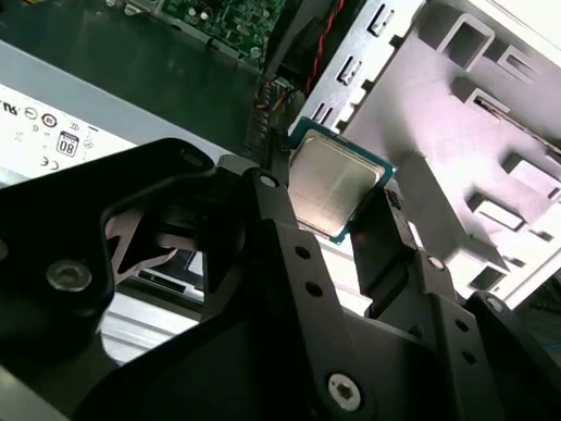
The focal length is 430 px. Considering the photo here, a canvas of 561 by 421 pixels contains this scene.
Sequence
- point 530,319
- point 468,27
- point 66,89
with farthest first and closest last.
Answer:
point 530,319, point 468,27, point 66,89

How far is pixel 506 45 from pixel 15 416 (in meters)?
0.35

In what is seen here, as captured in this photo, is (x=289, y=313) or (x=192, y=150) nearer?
(x=289, y=313)

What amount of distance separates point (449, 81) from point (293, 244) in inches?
12.00

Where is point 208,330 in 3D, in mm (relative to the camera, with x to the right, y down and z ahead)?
(-12, 20, 73)

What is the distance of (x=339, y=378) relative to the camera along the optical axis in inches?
2.54

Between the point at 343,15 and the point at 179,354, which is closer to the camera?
the point at 179,354

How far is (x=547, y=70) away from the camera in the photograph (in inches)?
13.08

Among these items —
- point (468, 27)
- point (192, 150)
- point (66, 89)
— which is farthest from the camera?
point (468, 27)

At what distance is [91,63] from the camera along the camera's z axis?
208 millimetres

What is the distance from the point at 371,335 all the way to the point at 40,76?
184 millimetres

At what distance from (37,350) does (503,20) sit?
0.36 metres

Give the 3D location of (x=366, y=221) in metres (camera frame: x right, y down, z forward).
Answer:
(0.030, 0.004, 0.147)

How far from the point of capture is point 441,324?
3.53 inches

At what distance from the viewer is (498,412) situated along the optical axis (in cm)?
7.2

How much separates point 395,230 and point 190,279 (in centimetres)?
14.4

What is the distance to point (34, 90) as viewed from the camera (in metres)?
0.20

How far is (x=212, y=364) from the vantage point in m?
0.07

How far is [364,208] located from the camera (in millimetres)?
151

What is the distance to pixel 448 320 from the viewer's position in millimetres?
91

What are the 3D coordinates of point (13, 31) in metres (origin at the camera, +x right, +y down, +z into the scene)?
(-0.120, -0.080, 0.195)

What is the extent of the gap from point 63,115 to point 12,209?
5.71 inches
